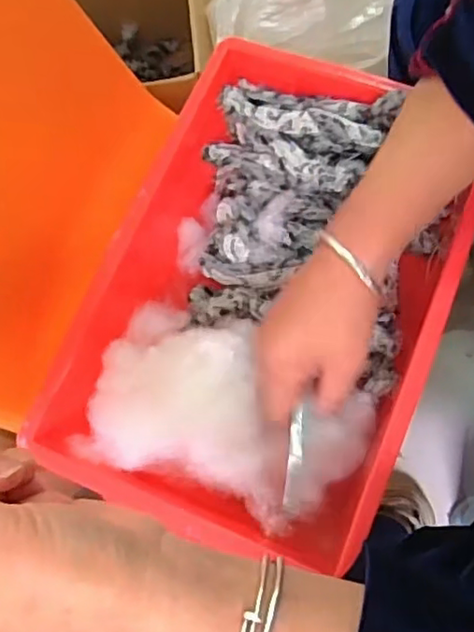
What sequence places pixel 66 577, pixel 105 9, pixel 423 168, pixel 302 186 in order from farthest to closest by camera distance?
pixel 105 9 → pixel 302 186 → pixel 423 168 → pixel 66 577

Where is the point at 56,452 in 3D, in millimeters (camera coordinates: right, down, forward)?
(-122, 93, 425)

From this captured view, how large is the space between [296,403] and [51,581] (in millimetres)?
198

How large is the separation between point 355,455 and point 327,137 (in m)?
0.240

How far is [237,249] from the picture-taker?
0.488m

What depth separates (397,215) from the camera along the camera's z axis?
385 millimetres

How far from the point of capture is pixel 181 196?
51.4cm

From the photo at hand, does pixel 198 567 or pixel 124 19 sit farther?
pixel 124 19

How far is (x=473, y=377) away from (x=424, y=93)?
0.551 m

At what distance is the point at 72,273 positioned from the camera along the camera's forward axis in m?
0.521

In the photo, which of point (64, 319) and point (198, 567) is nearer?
point (198, 567)

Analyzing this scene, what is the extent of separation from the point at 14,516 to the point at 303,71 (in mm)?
391

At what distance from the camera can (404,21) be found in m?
0.447

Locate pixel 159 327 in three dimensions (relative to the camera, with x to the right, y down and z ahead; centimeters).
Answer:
(-5.6, 0.8, 45.6)

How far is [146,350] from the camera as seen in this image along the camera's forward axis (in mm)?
435

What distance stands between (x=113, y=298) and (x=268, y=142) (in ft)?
0.581

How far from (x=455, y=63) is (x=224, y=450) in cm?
28.7

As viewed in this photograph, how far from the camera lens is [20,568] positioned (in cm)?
23.6

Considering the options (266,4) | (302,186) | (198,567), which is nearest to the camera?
(198,567)

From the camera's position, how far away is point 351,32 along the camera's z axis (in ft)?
1.866

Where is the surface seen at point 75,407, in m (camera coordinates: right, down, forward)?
(-0.115, 0.066, 0.448)

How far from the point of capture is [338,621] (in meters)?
0.268

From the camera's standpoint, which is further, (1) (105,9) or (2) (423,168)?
(1) (105,9)
